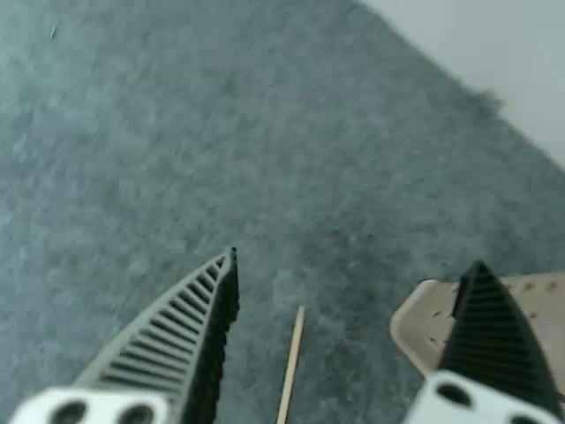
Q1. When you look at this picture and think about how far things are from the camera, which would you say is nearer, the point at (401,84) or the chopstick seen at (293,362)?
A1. The chopstick seen at (293,362).

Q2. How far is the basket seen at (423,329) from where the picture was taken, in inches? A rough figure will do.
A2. 12 inches.

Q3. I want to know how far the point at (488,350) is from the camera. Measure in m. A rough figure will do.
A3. 0.09 metres.

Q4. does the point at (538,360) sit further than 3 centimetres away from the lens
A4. Yep.

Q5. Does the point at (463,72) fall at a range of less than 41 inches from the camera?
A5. Yep.

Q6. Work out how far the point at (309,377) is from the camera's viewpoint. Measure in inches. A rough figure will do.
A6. 12 inches.

